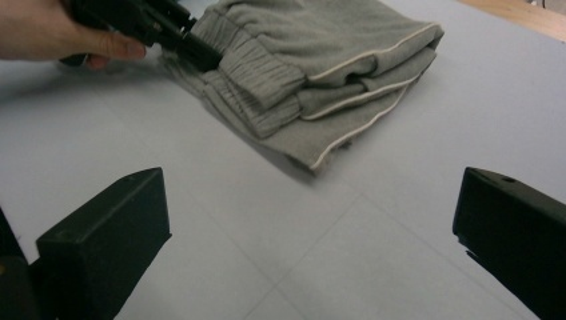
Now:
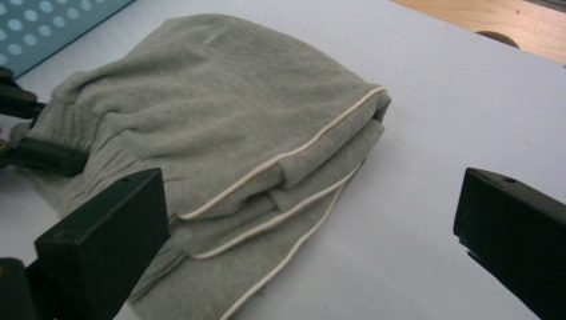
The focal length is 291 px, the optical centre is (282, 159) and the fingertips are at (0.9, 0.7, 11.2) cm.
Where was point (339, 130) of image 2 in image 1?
[412, 43]
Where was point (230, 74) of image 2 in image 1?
[322, 19]
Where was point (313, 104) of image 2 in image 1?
[390, 31]
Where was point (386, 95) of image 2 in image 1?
[441, 29]
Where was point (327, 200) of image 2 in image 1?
[394, 96]
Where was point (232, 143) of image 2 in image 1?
[334, 51]
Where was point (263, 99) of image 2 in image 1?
[350, 33]
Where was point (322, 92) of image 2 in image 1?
[395, 27]
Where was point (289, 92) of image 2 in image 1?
[369, 29]
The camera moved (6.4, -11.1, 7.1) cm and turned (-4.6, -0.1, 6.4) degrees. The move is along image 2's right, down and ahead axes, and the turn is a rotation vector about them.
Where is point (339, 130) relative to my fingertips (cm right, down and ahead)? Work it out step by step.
In image 1: (412, 43)
Lens distortion: small
Corrected for the turn = (412, 43) rotated by (4.6, 0.1, -6.4) degrees = (402, 0)
Shift in y = 0 − 130 = -130 px
Pixels from centre = 0 − 159 = -159 px
Depth = (focal length × move down − pixels from centre × move ahead) / shift = (291 × (-11.1) − (-159) × 7.1) / (-130) = (-3230.1 − (-1128.9)) / (-130) = -2101.2 / (-130) = 16.2 cm
Right of the camera = (x − centre x) × depth / focal length = (339 − 282) × 16.2 / 291 = 3.2 cm
Down from the camera = (y − centre y) × depth / focal length = (130 − 159) × 16.2 / 291 = -1.6 cm
From the fingertips = (right, down, depth) − fingertips = (3.2, -1.6, 16.2) − (0.9, 0.7, 11.2) = (2.3, -2.3, 5.0) cm
Between the fingers? no
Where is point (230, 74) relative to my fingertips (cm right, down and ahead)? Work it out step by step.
In image 1: (322, 19)
Lens distortion: small
Corrected for the turn = (322, 19) rotated by (4.6, 0.1, -6.4) degrees = (306, -15)
Shift in y = -15 − 74 = -89 px
Pixels from centre = -15 − 159 = -174 px
Depth = (focal length × move down − pixels from centre × move ahead) / shift = (291 × (-11.1) − (-174) × 7.1) / (-89) = (-3230.1 − (-1235.4)) / (-89) = -1994.7 / (-89) = 22.4 cm
Right of the camera = (x − centre x) × depth / focal length = (230 − 282) × 22.4 / 291 = -4.0 cm
Down from the camera = (y − centre y) × depth / focal length = (74 − 159) × 22.4 / 291 = -6.5 cm
From the fingertips = (right, down, depth) − fingertips = (-4.0, -6.5, 22.4) − (0.9, 0.7, 11.2) = (-4.9, -7.2, 11.2) cm
Between the fingers? no
